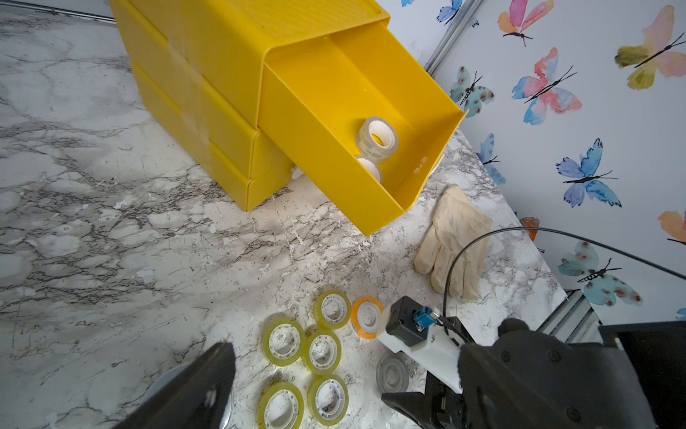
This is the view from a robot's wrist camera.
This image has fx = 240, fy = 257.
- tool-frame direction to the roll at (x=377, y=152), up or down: up
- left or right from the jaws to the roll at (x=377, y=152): right
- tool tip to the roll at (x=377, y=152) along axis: 7.8 inches
